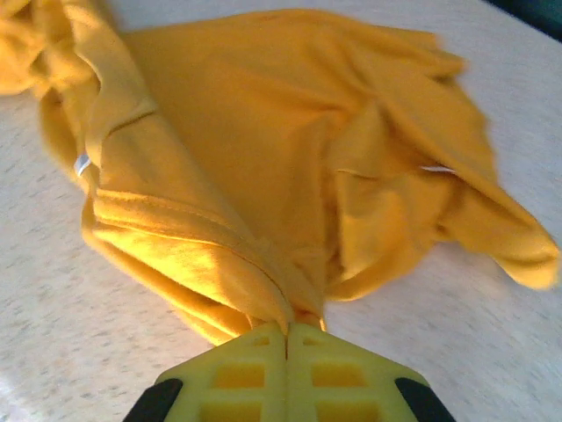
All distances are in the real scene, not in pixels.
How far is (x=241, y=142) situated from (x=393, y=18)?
26.9cm

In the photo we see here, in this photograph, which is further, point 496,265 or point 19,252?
point 496,265

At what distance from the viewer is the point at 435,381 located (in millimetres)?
257

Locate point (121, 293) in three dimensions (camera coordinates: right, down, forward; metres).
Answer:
(-0.121, 0.059, 0.257)

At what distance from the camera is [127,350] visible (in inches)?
9.55

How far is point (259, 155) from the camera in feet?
0.99

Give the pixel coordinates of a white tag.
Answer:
(82, 164)

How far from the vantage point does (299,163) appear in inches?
11.68

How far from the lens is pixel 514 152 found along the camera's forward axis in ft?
1.16

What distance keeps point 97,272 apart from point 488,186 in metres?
0.32

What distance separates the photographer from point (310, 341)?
3.17 inches

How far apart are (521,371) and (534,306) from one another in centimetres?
5.7

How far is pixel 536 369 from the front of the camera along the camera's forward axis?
26.9 cm

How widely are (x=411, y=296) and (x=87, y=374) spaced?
248 mm

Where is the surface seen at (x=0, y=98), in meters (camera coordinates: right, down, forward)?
(-0.257, -0.105, 0.310)

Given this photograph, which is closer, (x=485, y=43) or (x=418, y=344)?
(x=418, y=344)

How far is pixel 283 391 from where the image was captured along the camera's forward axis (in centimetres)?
6.0

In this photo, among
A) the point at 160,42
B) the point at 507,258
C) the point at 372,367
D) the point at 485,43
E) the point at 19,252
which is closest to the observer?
the point at 372,367
